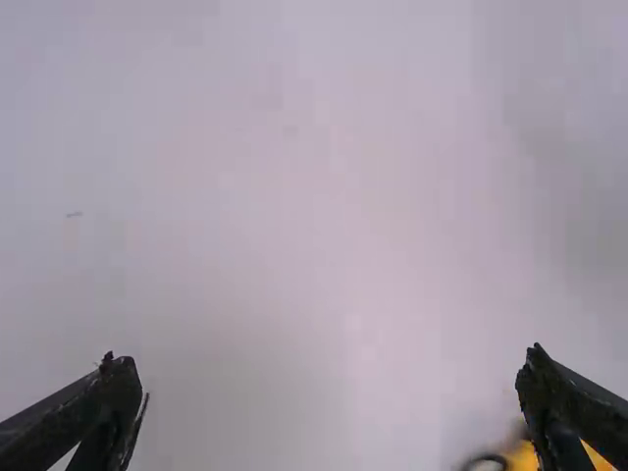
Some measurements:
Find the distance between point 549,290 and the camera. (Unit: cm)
26.5 centimetres.

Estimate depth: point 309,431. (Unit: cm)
22.0 centimetres.

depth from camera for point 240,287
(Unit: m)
0.234 metres.

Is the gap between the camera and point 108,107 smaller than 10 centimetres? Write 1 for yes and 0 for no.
0

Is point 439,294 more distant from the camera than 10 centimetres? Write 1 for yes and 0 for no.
1

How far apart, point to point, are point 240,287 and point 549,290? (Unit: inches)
8.3 inches.

